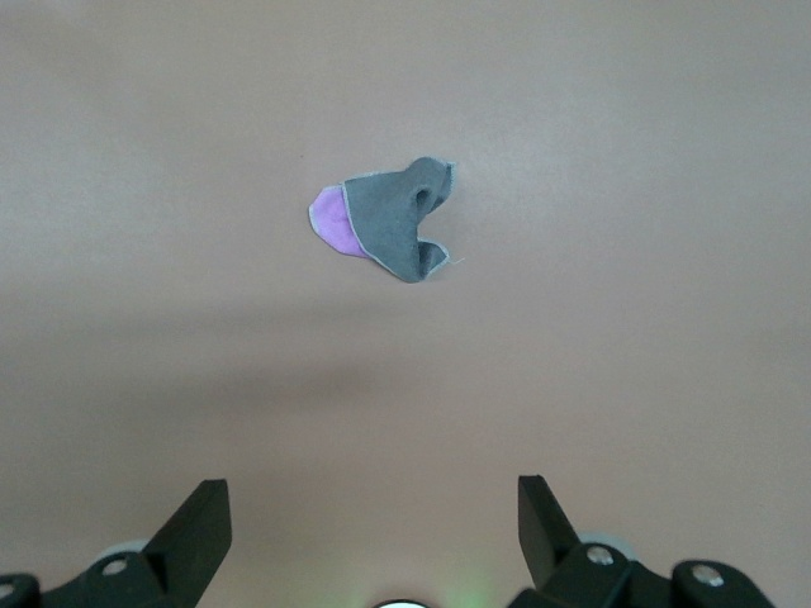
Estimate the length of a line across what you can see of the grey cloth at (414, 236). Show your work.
Actual span ≈ 13.7 cm
Endpoints: (396, 173), (426, 276)
Span in the image = √((426 - 396)² + (276 - 173)²) = 107 px
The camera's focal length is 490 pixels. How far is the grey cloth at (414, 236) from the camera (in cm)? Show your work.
Depth = focal length · actual span / span in the image = 490 · 13.7 / 107 = 62.7 cm
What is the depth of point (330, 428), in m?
0.680
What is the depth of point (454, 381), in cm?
66.9
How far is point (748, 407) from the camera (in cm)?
67.1
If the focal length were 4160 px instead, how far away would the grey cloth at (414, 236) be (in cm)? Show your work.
Depth = focal length · actual span / span in the image = 4160 · 13.7 / 107 = 532.6 cm
